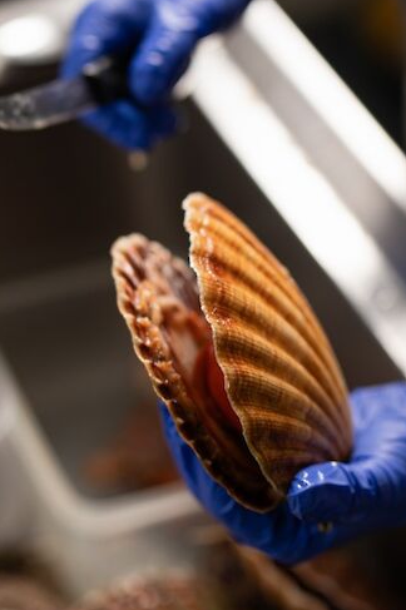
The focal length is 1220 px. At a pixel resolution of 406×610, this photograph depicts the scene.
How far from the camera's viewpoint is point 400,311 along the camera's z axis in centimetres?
84

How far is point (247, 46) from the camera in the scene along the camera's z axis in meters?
1.07

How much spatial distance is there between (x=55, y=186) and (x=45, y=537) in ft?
1.17

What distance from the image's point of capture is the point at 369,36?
6.66 feet

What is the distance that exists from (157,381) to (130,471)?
0.57 m

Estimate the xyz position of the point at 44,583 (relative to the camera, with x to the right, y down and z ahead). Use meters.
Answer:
(-0.12, 0.21, 0.96)

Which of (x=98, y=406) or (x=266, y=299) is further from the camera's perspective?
(x=98, y=406)

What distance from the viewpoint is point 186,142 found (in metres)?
1.12

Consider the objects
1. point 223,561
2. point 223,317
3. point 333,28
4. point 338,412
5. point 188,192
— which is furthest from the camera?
point 333,28

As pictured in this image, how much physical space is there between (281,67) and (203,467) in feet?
1.68

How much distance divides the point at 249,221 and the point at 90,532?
0.28m

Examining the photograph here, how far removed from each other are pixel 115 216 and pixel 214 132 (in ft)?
0.71

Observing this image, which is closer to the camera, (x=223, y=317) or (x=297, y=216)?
(x=223, y=317)

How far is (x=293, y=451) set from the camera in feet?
1.93

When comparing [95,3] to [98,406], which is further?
[98,406]

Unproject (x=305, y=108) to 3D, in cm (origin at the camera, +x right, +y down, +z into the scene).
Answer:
(8, -16, 99)

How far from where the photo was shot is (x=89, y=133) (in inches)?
45.3

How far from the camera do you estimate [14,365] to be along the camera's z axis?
1.26 m

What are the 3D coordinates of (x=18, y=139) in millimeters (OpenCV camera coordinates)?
(-173, -155, 1141)

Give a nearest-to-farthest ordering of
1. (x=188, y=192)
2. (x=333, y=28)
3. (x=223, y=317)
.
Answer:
(x=223, y=317) → (x=188, y=192) → (x=333, y=28)

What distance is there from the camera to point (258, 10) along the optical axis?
107 centimetres

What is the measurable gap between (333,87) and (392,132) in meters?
0.97

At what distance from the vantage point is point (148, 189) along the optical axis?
1197 millimetres
